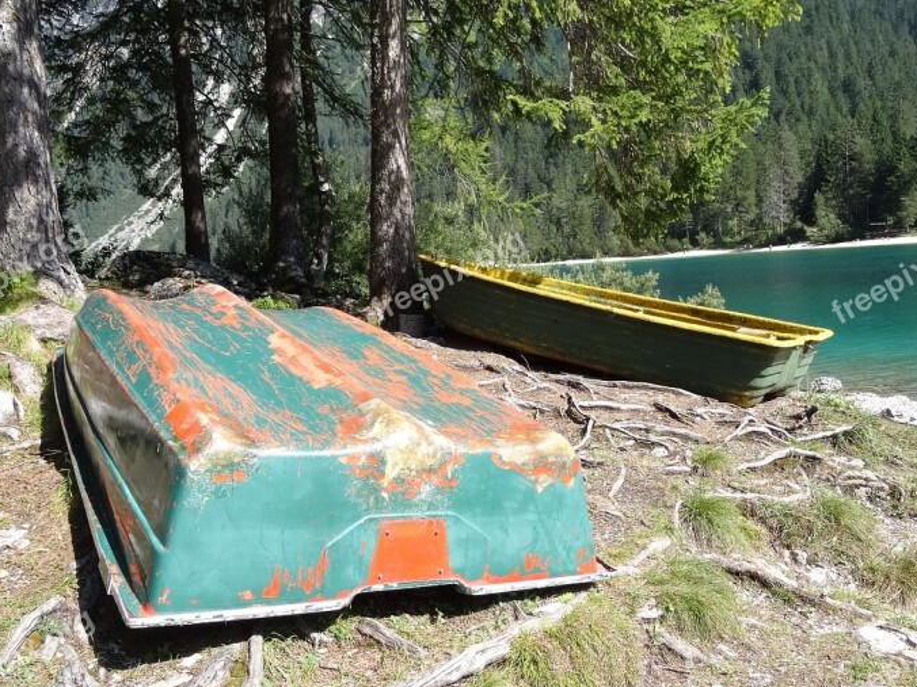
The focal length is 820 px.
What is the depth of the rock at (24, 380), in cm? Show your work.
Opposite edges: (19, 358), (31, 399)
Real size ≈ 30.3 cm
Apparent size = sqrt((31 - 19)^2 + (399 - 358)^2) = 43 px
Distance = focal length * real size / apparent size = 820 * 30.3 / 43 = 577.8 cm
